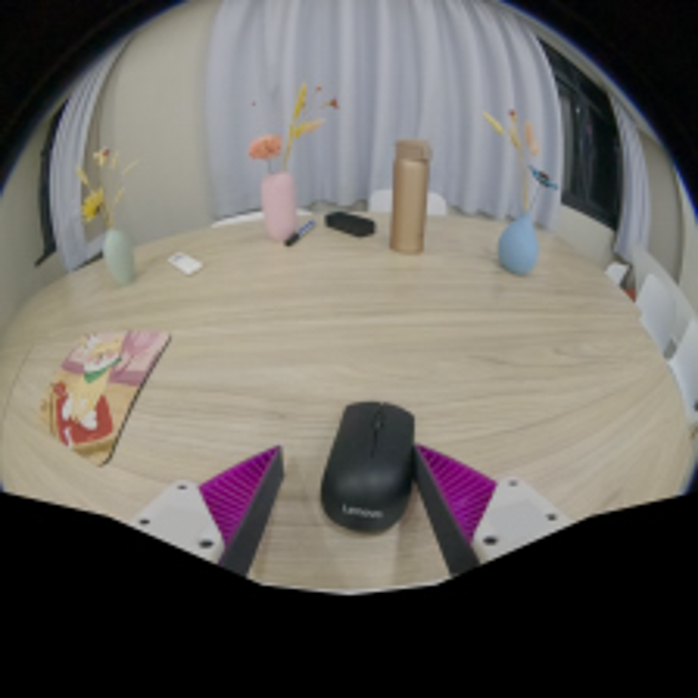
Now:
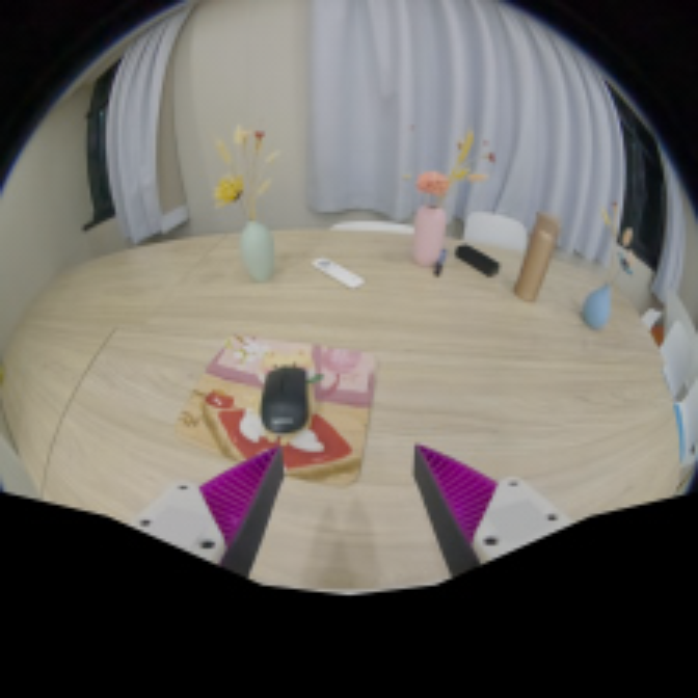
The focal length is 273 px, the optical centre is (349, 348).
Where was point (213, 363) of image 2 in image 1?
[66, 359]
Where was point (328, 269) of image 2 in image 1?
[178, 262]
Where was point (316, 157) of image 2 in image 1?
[210, 164]
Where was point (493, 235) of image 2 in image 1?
hidden
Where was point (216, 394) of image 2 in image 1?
[60, 384]
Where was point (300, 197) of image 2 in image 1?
[203, 207]
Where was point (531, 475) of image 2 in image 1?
hidden
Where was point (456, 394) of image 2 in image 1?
[241, 365]
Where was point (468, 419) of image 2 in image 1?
[246, 396]
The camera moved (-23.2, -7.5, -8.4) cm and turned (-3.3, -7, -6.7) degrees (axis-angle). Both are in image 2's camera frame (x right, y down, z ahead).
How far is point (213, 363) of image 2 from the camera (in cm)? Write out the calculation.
Same point in image 1: (66, 359)
Lens distortion: too large to triangulate
Depth ≈ 39.2 cm
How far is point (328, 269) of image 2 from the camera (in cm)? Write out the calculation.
Same point in image 1: (178, 262)
Lens distortion: too large to triangulate
Depth ≈ 58.3 cm
